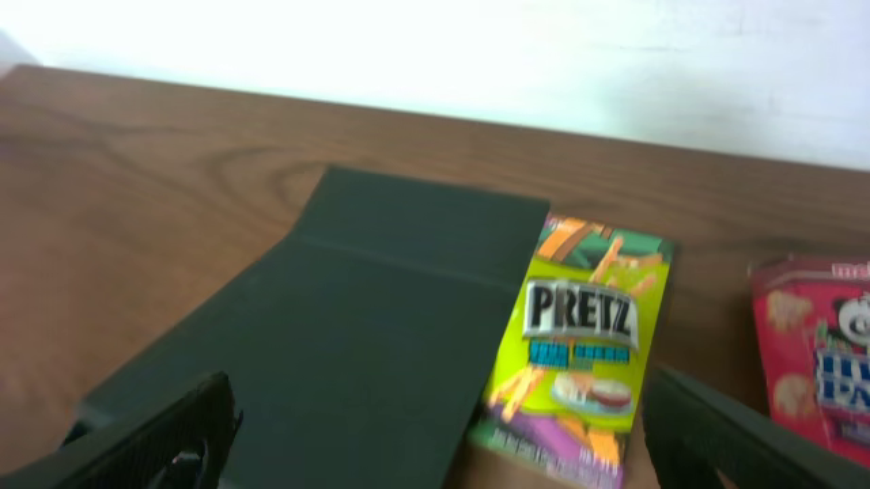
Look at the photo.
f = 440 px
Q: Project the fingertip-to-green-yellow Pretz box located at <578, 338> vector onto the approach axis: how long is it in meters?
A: Still 0.131m.
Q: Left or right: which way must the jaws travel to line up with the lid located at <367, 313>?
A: Left.
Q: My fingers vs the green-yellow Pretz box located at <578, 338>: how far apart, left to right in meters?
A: 0.082m right, roughly.
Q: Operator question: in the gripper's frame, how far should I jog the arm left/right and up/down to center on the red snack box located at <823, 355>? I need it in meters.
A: Shift 0.183m right and 0.062m down.
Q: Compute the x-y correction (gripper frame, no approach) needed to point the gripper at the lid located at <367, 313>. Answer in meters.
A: Go 0.042m left and 0.090m down.
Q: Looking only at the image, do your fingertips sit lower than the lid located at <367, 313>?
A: Yes.
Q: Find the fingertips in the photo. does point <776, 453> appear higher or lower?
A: Point <776, 453> is lower in the photo.
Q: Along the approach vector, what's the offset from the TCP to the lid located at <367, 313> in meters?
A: Around 0.170m to go.
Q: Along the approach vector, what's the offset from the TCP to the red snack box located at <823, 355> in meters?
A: Something like 0.094m.
